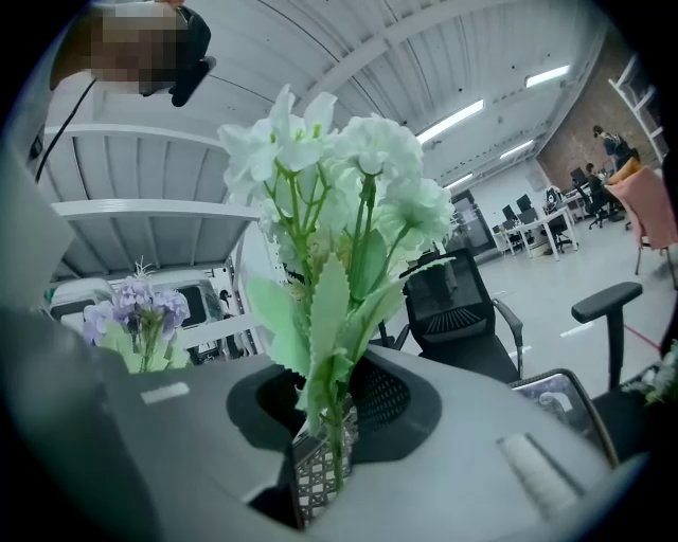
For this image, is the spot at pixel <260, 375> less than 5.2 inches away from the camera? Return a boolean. true
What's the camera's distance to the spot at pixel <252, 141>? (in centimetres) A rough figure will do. roughly 7 centimetres
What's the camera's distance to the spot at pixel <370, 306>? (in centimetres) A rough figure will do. roughly 8 centimetres
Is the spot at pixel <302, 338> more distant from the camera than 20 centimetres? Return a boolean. false
